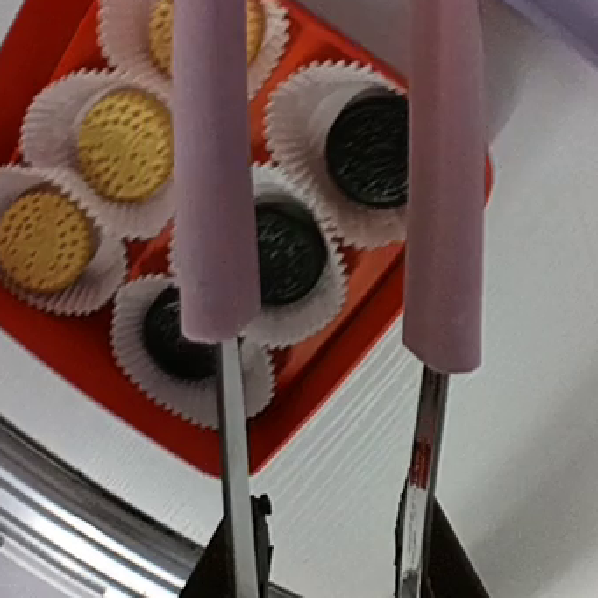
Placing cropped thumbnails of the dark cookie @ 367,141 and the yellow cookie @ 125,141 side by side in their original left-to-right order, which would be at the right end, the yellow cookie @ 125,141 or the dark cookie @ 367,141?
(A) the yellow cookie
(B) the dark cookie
B
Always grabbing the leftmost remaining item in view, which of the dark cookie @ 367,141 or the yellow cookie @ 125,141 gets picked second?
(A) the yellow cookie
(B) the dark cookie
B
